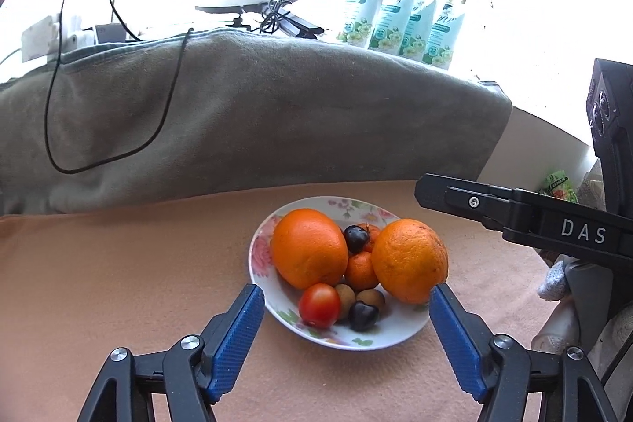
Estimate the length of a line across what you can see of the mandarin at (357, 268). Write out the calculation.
Real size ≈ 3.2 cm
Opposite edges: (354, 255), (364, 290)
Size in the image = √((364 - 354)² + (290 - 255)²) = 36 px
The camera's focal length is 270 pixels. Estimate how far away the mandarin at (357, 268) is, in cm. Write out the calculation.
Depth = focal length × real size / size in the image = 270 × 3.2 / 36 = 24.0 cm
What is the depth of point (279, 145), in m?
0.28
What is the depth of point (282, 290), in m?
0.21
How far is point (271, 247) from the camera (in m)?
0.23
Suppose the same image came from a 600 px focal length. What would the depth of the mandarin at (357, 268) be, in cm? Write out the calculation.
Depth = focal length × real size / size in the image = 600 × 3.2 / 36 = 53.3 cm
